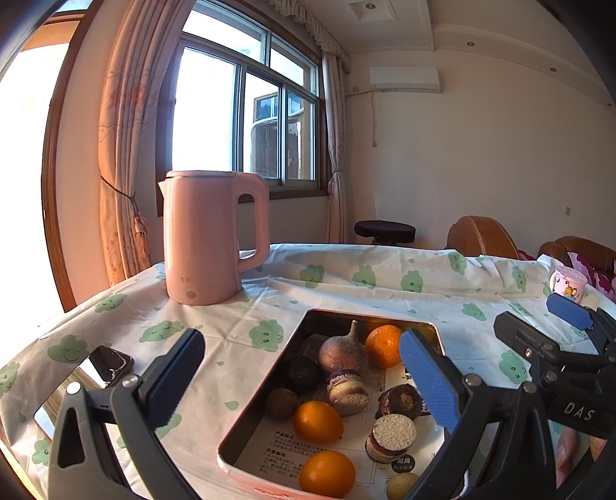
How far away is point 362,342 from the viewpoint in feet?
0.852

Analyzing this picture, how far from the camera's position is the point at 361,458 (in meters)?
0.125

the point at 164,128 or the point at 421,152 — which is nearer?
the point at 164,128

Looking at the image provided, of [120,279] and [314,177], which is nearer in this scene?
[120,279]

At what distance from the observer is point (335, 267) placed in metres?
0.436

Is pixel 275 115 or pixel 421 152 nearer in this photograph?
pixel 275 115

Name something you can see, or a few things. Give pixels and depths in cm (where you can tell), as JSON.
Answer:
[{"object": "phone", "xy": [93, 374]}, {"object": "pink kettle", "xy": [210, 239], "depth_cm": 34.2}, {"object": "small cartoon cup", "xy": [568, 283]}, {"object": "brown pear-like fruit", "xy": [343, 354], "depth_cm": 19.5}, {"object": "pink tin box", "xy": [303, 327], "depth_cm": 24.9}]

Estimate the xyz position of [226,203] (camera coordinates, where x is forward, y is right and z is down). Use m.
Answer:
(0.346, -0.115, -0.093)

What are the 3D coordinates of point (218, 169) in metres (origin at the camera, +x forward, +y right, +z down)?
(1.290, -0.501, -0.574)

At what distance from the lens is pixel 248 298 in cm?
38.2

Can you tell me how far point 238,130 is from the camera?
1.288 metres

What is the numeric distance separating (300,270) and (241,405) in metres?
0.281

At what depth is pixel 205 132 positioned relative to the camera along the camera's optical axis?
3.707ft

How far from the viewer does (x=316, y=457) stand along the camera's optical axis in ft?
0.363

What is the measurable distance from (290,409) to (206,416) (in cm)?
7.5

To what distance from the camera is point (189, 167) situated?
1.102 meters

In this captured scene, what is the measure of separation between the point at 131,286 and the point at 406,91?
9.364ft

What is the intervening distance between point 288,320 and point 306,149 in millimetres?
2184
